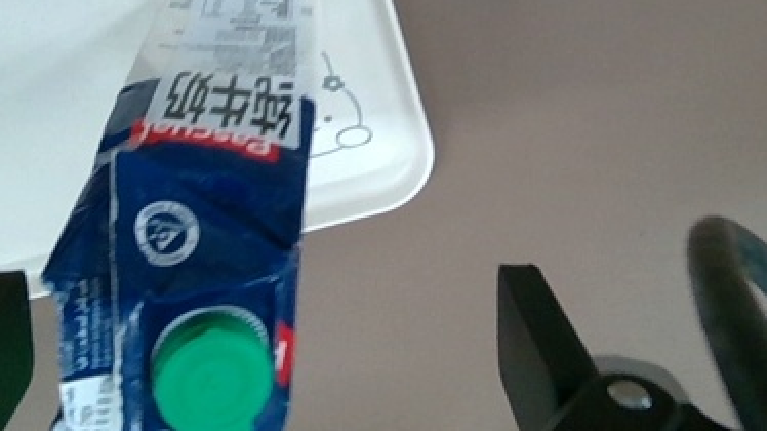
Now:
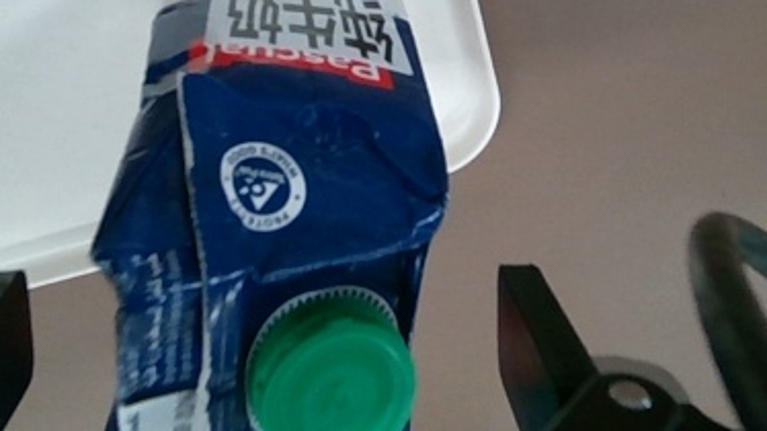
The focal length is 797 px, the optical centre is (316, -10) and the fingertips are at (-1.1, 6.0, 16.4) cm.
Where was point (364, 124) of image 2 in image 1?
[246, 189]
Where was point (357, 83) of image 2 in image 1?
[248, 157]
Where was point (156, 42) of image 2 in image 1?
[114, 116]
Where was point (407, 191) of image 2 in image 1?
[269, 240]
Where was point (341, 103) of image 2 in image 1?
[233, 173]
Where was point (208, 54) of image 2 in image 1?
[143, 132]
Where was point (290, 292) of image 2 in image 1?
[183, 309]
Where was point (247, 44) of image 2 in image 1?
[173, 124]
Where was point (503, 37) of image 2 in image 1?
[437, 96]
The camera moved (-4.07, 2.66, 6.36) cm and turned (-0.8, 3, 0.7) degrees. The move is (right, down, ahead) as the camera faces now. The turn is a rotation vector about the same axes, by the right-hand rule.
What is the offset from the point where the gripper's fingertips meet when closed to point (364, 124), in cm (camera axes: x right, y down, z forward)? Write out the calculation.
Match in image 1: (246, 189)
Lens distortion: small
With the camera's turn undone = (246, 189) rotated by (0.8, -3, -0.7) degrees = (206, 179)
Parallax in x = 206 - 364 = -158 px
Pixels from centre = 206 - 316 = -110 px
Depth = (focal length * move right - pixels from centre * move ahead) / parallax = (797 * (-4.07) - (-110) * 6.36) / (-158) = (-3243.79 - (-699.6)) / (-158) = -2544.19 / (-158) = 16.1 cm
Right of the camera = (x - centre x) * depth / focal length = (364 - 316) * 16.1 / 797 = 1.0 cm
Down from the camera = (y - centre y) * depth / focal length = (124 - (-10)) * 16.1 / 797 = 2.7 cm
From the fingertips = (right, down, depth) - fingertips = (1.0, 2.7, 16.1) - (-1.1, 6.0, 16.4) = (2.1, -3.3, -0.3) cm
Between the fingers? no
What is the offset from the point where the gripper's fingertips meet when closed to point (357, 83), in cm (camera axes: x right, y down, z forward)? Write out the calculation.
Match in image 1: (248, 157)
Lens distortion: small
With the camera's turn undone = (248, 157) rotated by (0.8, -3, -0.7) degrees = (208, 147)
Parallax in x = 208 - 357 = -149 px
Pixels from centre = 208 - 316 = -108 px
Depth = (focal length * move right - pixels from centre * move ahead) / parallax = (797 * (-4.07) - (-108) * 6.36) / (-149) = (-3243.79 - (-686.88)) / (-149) = -2556.91 / (-149) = 17.2 cm
Right of the camera = (x - centre x) * depth / focal length = (357 - 316) * 17.2 / 797 = 0.9 cm
Down from the camera = (y - centre y) * depth / focal length = (83 - (-10)) * 17.2 / 797 = 2.0 cm
From the fingertips = (right, down, depth) - fingertips = (0.9, 2.0, 17.2) - (-1.1, 6.0, 16.4) = (2.0, -4.0, 0.8) cm
Between the fingers? no
